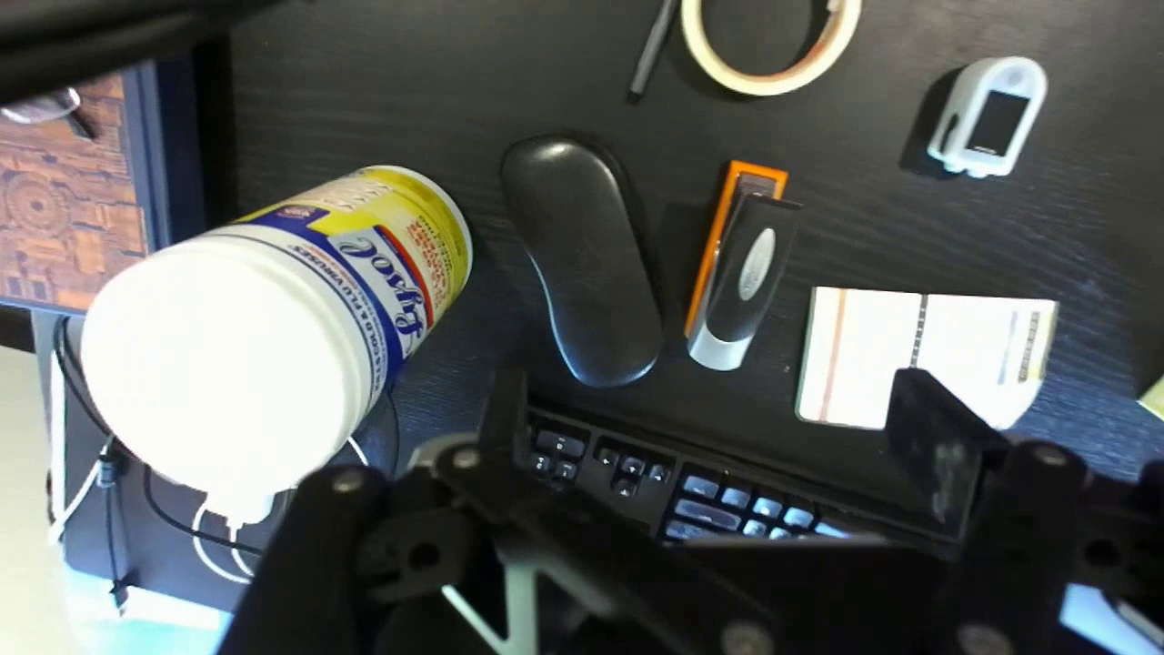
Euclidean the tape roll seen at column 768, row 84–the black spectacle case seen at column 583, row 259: 14.4 cm
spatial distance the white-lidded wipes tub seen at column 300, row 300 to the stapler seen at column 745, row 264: 22.1 cm
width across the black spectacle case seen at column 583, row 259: 6.6 cm
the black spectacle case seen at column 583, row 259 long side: 16.0 cm
